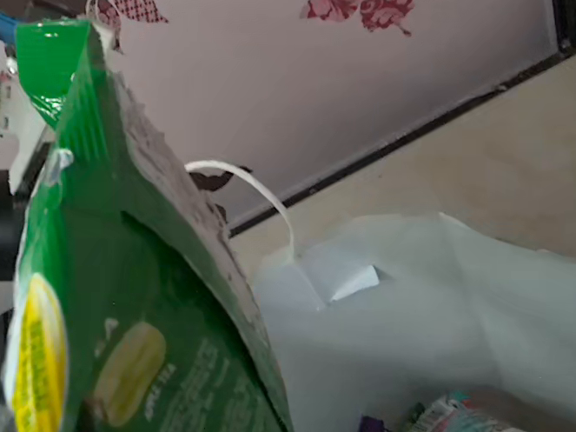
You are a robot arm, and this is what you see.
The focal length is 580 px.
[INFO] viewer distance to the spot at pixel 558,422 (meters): 0.46
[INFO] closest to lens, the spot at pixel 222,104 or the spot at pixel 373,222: spot at pixel 373,222
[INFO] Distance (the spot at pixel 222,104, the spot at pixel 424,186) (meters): 0.22
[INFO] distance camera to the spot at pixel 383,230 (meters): 0.37
